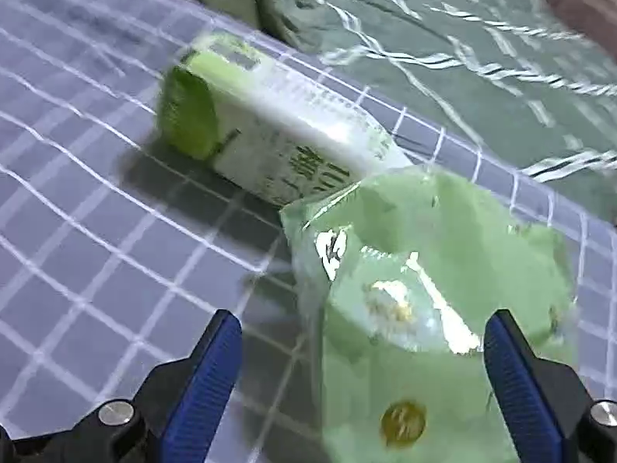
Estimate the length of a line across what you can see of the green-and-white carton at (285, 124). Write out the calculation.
Physical span ≈ 6.0 cm
Endpoints: (246, 191), (311, 81)
Span in the image = √((311 - 246)² + (191 - 81)²) = 128 px
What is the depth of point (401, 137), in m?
0.281
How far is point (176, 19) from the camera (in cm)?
28.8
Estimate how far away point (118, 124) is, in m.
0.226
